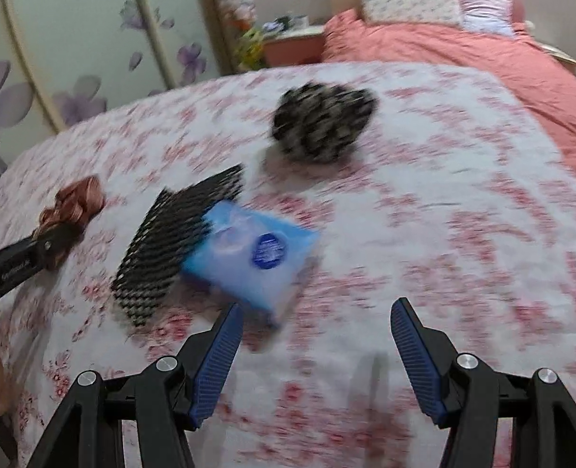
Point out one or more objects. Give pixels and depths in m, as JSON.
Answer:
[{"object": "tissue pack", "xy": [253, 255], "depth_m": 0.142}, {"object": "salmon duvet", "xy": [533, 79], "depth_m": 0.810}, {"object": "brown cloth", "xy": [77, 203], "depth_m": 0.210}]

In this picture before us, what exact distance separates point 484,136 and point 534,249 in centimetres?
12.4

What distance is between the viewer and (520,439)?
0.044 meters

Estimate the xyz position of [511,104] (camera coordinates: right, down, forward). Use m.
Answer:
(0.252, -0.151, 0.239)

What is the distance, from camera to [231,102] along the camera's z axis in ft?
1.061

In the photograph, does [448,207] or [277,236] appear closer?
[277,236]

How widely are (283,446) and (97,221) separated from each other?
9.37 inches

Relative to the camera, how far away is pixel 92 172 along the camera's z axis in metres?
0.299

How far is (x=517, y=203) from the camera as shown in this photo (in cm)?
15.6

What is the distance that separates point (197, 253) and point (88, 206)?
154 millimetres

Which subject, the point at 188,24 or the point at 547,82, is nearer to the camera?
the point at 547,82

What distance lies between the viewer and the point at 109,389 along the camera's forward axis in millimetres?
69

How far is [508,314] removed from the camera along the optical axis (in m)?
0.115

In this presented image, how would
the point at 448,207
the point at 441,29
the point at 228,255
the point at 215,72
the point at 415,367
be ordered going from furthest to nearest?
the point at 215,72
the point at 441,29
the point at 448,207
the point at 228,255
the point at 415,367

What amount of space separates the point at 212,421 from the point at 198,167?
0.198 meters

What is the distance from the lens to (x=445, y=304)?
129 mm

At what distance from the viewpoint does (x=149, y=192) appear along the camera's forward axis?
0.237 metres

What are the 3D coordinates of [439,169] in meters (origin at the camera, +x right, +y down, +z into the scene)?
(0.109, -0.047, 0.189)
